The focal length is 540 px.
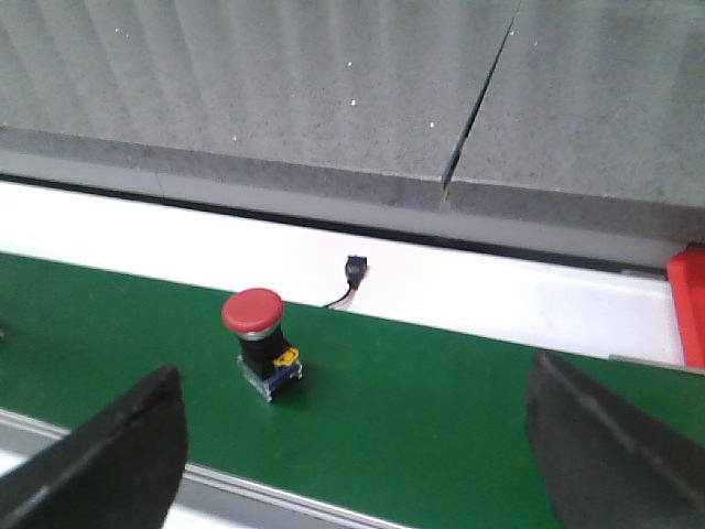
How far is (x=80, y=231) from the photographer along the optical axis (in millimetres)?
660

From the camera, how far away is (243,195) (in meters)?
0.638

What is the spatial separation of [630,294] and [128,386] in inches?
17.30

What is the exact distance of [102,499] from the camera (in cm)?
7.9

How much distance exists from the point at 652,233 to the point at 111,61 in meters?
0.777

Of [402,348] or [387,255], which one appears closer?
[402,348]

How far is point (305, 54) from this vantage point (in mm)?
797

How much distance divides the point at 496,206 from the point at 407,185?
0.287 feet

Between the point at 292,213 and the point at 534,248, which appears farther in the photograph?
the point at 292,213

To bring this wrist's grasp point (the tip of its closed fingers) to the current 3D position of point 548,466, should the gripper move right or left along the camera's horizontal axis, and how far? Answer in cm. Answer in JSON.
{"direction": "right", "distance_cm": 3.5}

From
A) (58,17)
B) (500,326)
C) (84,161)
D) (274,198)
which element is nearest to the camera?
(500,326)

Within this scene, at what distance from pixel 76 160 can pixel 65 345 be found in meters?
0.347

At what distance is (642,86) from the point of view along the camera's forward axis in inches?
24.92

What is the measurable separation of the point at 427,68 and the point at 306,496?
573 mm

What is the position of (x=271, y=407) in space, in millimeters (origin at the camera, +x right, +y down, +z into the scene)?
(-52, 103, 362)

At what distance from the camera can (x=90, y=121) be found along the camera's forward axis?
0.677m

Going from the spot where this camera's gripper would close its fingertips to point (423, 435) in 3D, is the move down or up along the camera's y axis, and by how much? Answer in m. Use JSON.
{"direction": "down", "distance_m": 0.082}

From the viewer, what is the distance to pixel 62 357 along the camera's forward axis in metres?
0.413

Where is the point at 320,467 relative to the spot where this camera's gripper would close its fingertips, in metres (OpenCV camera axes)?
(-0.021, 0.098, 0.211)

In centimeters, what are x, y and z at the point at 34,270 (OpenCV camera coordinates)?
(-28.5, 1.7, 49.6)

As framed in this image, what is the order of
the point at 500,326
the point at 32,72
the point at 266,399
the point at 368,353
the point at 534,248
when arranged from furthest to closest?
the point at 32,72, the point at 534,248, the point at 500,326, the point at 368,353, the point at 266,399

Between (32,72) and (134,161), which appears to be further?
(32,72)

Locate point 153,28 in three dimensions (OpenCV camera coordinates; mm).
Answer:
(-342, -391, 958)

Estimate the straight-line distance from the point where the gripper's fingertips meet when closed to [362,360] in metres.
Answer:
0.274

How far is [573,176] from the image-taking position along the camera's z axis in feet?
1.639

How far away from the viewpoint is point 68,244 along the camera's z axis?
0.644 metres

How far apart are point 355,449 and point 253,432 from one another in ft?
0.219
